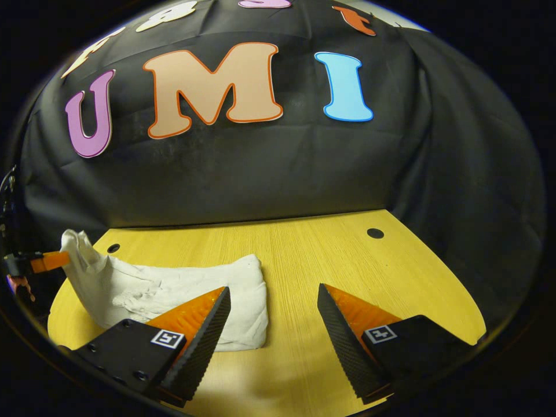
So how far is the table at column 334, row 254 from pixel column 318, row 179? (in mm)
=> 233 mm
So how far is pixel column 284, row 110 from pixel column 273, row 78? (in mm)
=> 101 mm
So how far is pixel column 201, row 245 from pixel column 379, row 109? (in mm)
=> 665 mm
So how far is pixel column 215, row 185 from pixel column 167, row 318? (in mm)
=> 427 mm
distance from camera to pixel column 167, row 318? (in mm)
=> 80 mm
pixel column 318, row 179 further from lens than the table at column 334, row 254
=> yep
